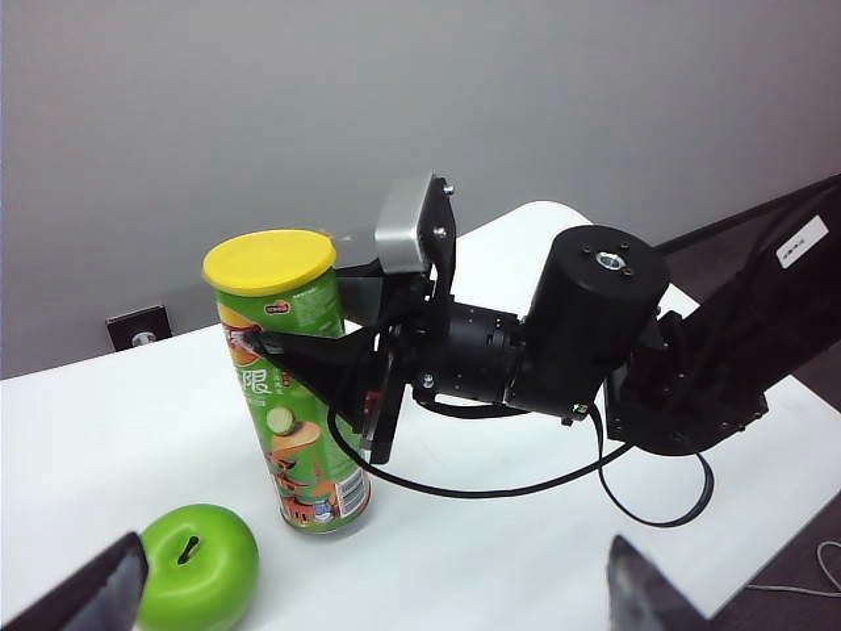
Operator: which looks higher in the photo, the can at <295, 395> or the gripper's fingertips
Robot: In the photo, the can at <295, 395> appears higher than the gripper's fingertips.
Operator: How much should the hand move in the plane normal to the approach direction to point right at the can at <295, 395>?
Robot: Move the gripper 2.8 in to the left and 4.9 in down.
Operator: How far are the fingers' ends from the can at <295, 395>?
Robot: About 10.1 in straight-line.
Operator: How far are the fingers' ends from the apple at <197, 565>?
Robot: About 12.2 in straight-line.
